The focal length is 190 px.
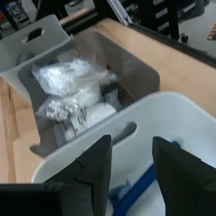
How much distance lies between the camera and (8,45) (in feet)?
1.439

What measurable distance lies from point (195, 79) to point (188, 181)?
0.246 metres

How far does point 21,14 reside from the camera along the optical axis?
352.5 centimetres

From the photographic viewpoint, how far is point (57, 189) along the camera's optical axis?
35mm

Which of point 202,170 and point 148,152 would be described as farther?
point 148,152

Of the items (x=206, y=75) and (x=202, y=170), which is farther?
(x=206, y=75)

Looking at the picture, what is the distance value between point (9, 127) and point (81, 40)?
0.196 m

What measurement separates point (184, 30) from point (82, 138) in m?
2.080

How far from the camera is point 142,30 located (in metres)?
0.434

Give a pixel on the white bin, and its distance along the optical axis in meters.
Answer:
[209,138], 0.128 meters

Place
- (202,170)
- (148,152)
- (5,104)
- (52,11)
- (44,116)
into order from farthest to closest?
(52,11) → (5,104) → (44,116) → (148,152) → (202,170)

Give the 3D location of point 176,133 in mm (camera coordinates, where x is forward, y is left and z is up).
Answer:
(186, -67, -24)

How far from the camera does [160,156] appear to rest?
0.296 ft

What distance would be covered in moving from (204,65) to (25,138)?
30.2 cm

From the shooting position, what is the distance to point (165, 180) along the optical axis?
3.35 inches

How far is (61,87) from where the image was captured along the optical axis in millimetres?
253

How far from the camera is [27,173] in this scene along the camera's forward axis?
0.260 meters

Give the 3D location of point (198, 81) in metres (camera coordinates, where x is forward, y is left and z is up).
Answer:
(0.274, -0.130, 0.037)
